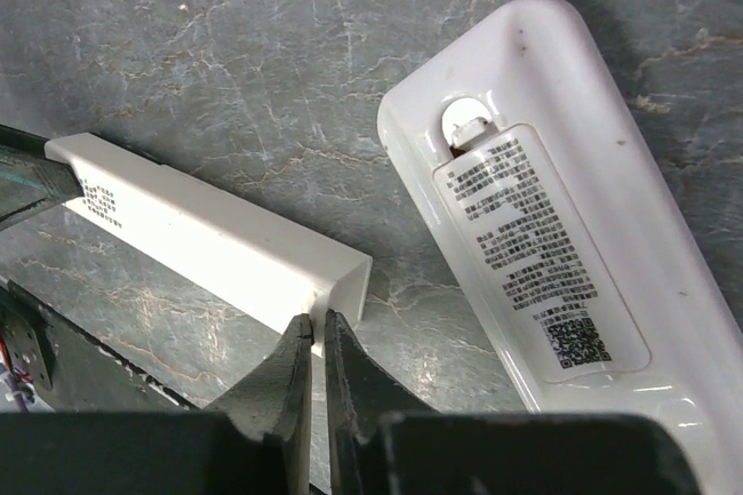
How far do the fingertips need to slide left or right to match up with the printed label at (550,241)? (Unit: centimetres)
right: 4.8
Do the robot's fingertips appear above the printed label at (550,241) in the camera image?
no
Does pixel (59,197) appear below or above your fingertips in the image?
above
